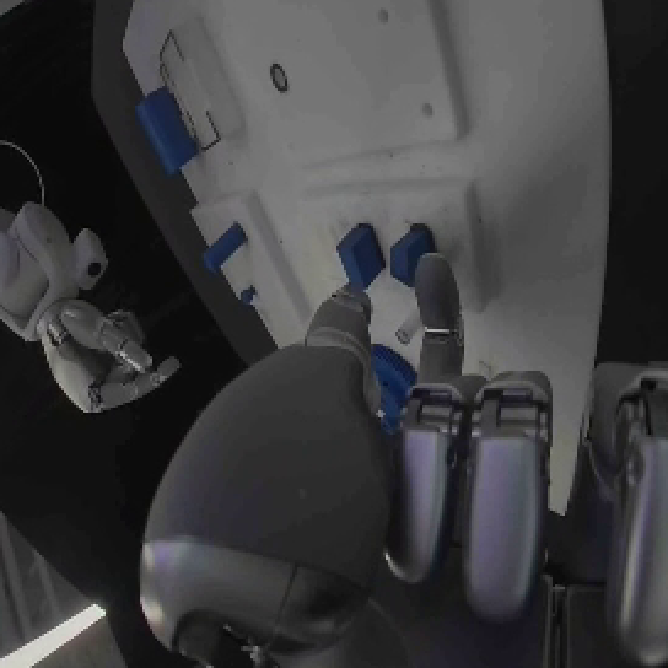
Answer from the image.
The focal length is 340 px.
I want the depth gap: how far behind point (x=548, y=175) is point (x=531, y=256)?
approx. 23 mm

Between point (x=401, y=6) and point (x=244, y=8), what's the distance?
approx. 92 mm

Who is nearer to the camera, point (x=244, y=8) or point (x=519, y=219)?
point (x=519, y=219)

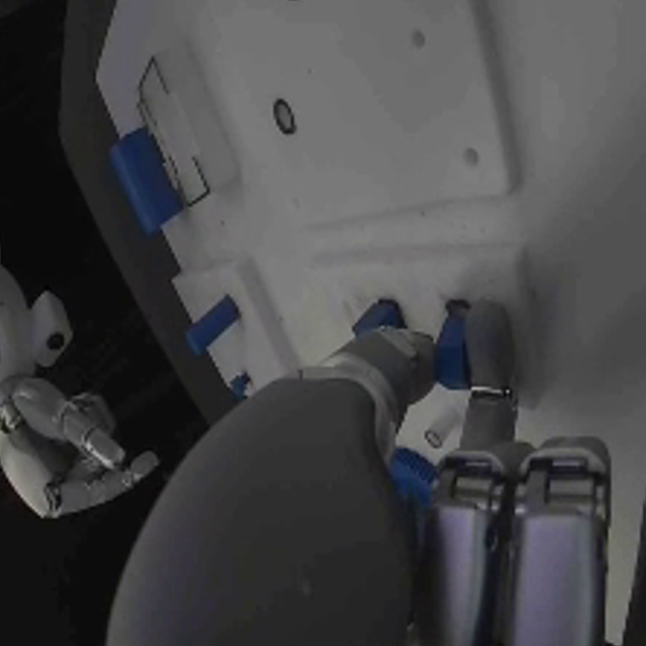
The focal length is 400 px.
I want the depth gap: how far behind point (x=443, y=408) is point (x=245, y=199)?
approx. 50 mm

Between point (x=245, y=199) and point (x=248, y=269), what's the distance?
approx. 43 mm

Who is nearer to the camera, point (x=449, y=42) or point (x=263, y=24)?
point (x=449, y=42)

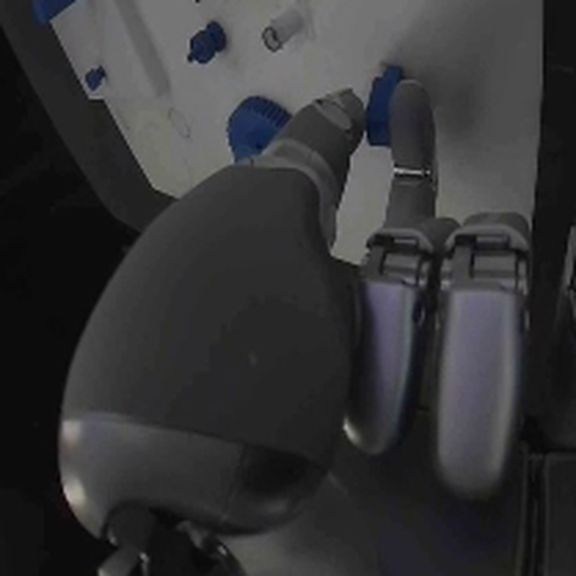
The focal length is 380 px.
I want the depth gap: how far behind point (x=563, y=86) is point (x=252, y=37)?
approx. 70 mm

Between point (x=158, y=119) and point (x=169, y=45), what's the distance?
approx. 90 mm

Who is nearer to the camera, point (x=78, y=139) or point (x=158, y=119)?
point (x=158, y=119)

